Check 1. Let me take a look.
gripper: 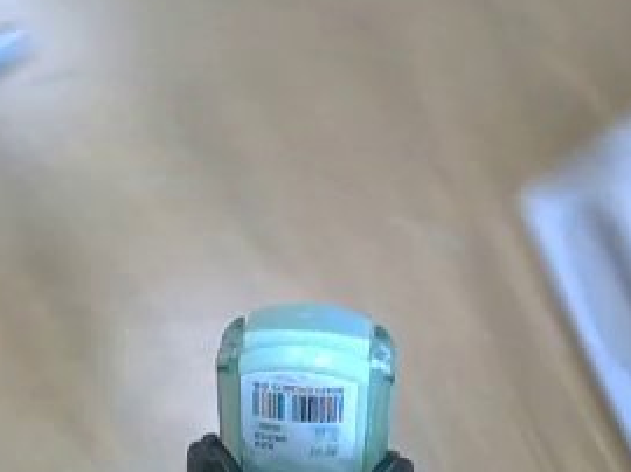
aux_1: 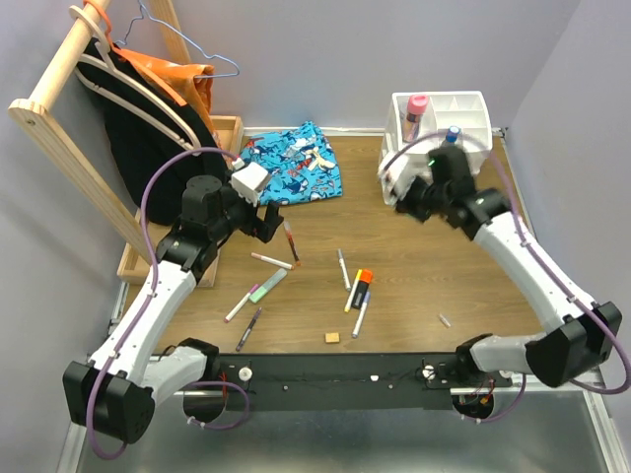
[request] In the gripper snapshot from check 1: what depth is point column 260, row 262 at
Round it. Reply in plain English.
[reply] 35 cm from the camera.
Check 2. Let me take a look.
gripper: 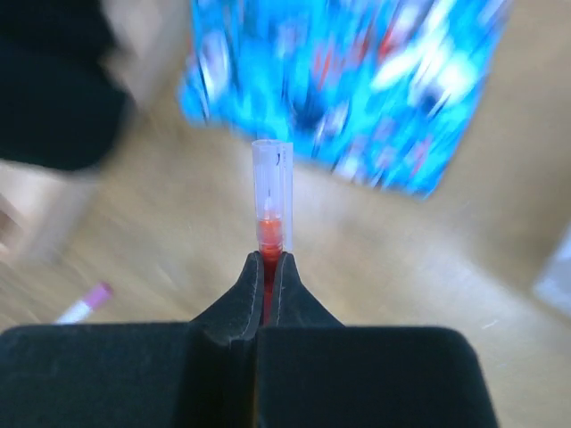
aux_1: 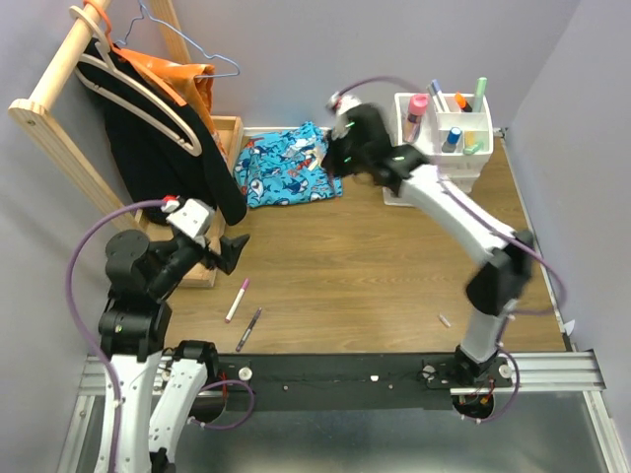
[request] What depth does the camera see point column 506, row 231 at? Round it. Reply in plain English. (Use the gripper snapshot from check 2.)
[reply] The camera is 34 cm from point column 506, row 231.
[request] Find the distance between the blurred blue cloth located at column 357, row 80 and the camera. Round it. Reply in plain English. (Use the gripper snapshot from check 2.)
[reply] 34 cm.
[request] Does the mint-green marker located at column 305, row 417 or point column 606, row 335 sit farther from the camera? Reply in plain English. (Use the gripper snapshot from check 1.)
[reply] Point column 606, row 335.
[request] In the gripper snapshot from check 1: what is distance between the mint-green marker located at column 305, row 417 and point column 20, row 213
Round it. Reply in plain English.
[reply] It's about 23 cm.
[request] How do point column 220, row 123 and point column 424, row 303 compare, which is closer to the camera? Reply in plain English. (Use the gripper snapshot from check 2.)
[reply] Point column 424, row 303 is closer.
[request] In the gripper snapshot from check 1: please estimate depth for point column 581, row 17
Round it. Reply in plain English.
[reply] About 40 cm.
